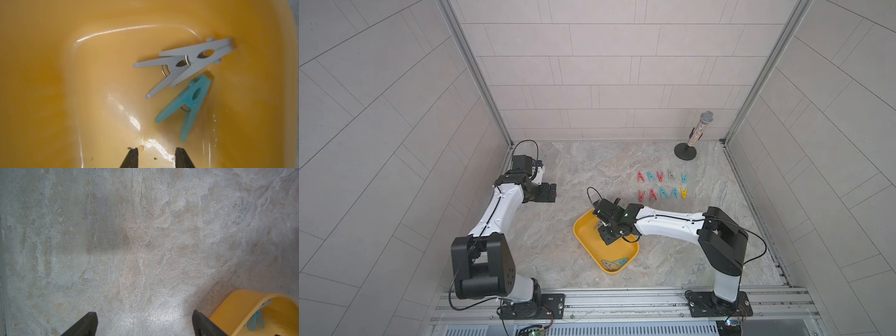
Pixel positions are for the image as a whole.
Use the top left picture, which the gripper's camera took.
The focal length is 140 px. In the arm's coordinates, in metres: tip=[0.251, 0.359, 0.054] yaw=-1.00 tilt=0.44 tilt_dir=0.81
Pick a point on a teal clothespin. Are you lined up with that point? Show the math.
Teal clothespin: pixel (186, 103)
Going straight down, the gripper lands at: (161, 132)
Offset right in the picture ≈ 0.021 m
Offset up in the picture ≈ 0.028 m
Picture right, in the arm's axes = (cos(yaw), sin(yaw)) = (cos(-1.00), sin(-1.00)) = (0.540, -0.841)
Picture up, in the arm's axes = (-sin(yaw), cos(yaw)) = (0.841, 0.540)
Move = offset right × picture right + offset up × picture up = 0.021 × (0.540, -0.841) + 0.028 × (0.841, 0.540) = (0.035, -0.003) m
New position = tip + move = (0.251, 0.359) + (0.035, -0.003) = (0.286, 0.356) m
Length of the move = √(0.035² + (-0.003)²) = 0.035 m
Lined up (within 0.02 m)? 0.035 ≥ 0.02, so no
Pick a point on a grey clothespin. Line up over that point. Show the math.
Grey clothespin: pixel (184, 62)
Going straight down, the gripper lands at: (161, 132)
Offset right in the picture ≈ 0.019 m
Offset up in the picture ≈ 0.060 m
Picture right, in the arm's axes = (cos(yaw), sin(yaw)) = (cos(-1.00), sin(-1.00)) = (0.540, -0.841)
Picture up, in the arm's axes = (-sin(yaw), cos(yaw)) = (0.841, 0.540)
Move = offset right × picture right + offset up × picture up = 0.019 × (0.540, -0.841) + 0.060 × (0.841, 0.540) = (0.061, 0.016) m
New position = tip + move = (0.251, 0.359) + (0.061, 0.016) = (0.312, 0.375) m
Length of the move = √(0.061² + 0.016²) = 0.063 m
Lined up to begin with (within 0.02 m)? 0.063 ≥ 0.02, so no
